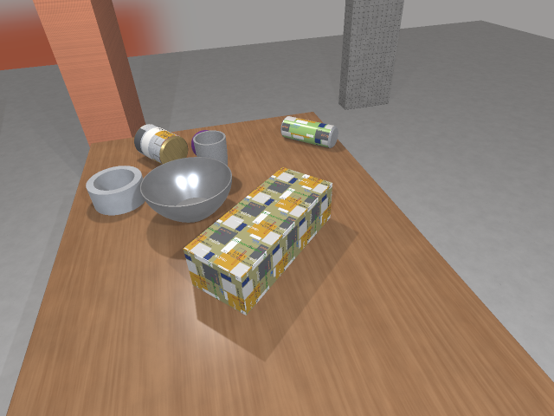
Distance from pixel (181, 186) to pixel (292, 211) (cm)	26.8 cm
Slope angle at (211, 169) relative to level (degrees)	69 degrees
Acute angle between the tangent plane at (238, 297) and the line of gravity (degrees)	0 degrees
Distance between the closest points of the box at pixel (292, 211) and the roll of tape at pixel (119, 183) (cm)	23.2 cm
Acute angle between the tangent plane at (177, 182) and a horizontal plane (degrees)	54 degrees
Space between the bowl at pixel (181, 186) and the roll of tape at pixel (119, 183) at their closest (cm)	3.5 cm
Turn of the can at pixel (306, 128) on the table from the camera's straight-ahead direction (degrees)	57 degrees
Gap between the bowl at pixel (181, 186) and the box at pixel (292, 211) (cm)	4.6 cm
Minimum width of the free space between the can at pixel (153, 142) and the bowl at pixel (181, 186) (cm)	8.9 cm
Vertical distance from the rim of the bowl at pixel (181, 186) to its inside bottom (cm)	6.7 cm
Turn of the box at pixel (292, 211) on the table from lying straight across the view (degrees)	56 degrees
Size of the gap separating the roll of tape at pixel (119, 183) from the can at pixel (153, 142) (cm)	6.2 cm
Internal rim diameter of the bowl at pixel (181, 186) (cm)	15.7 cm
